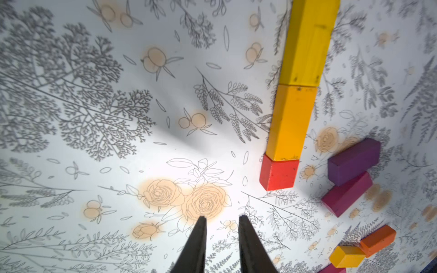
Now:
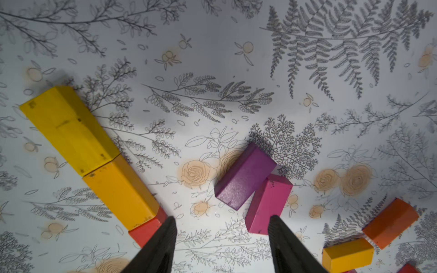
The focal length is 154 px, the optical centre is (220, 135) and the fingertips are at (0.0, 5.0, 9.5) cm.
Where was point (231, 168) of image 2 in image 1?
[345, 150]
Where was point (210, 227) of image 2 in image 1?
[300, 193]
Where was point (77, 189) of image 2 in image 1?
[250, 93]
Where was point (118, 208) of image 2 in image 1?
[286, 134]
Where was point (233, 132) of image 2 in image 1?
[365, 124]
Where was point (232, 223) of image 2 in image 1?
[313, 197]
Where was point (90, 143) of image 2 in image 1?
[320, 59]
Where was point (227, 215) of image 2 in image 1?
[315, 188]
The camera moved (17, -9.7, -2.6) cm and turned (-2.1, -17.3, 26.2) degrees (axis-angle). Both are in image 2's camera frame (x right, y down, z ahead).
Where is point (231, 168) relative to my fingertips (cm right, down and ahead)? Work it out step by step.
Same point in image 1: (345, 150)
Lens distortion: small
With the camera's turn undone = (345, 150) rotated by (2.1, 17.3, -26.2) degrees = (439, 56)
Disparity in x = 439 - 231 = 208 px
Pixels from centre = 439 - 220 = 219 px
Depth = (focal length * move right - pixels from centre * move ahead) / disparity = (154 * 17 - 219 * (-2.6)) / 208 = (2618 - (-569.4)) / 208 = 3187.4 / 208 = 15.3 cm
Right of the camera ≈ 1.0 cm
Down from the camera ≈ 3.1 cm
Offset = (right, down, depth) - fingertips = (1.0, 3.1, 15.3) - (0.0, 5.0, 9.5) = (1.0, -1.9, 5.8) cm
Would closing now pinch that exact spot? no
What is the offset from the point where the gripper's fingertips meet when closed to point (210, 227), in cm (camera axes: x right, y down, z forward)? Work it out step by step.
Same point in image 1: (300, 193)
Lens distortion: small
With the camera's turn undone = (300, 193) rotated by (2.1, 17.3, -26.2) degrees = (393, 138)
Disparity in x = 393 - 210 = 183 px
Pixels from centre = 393 - 220 = 173 px
Depth = (focal length * move right - pixels from centre * move ahead) / disparity = (154 * 17 - 173 * (-2.6)) / 183 = (2618 - (-449.8)) / 183 = 3067.8 / 183 = 16.8 cm
Right of the camera ≈ -1.1 cm
Down from the camera ≈ 9.4 cm
Offset = (right, down, depth) - fingertips = (-1.1, 9.4, 16.8) - (0.0, 5.0, 9.5) = (-1.1, 4.4, 7.3) cm
Would closing now pinch that exact spot? no
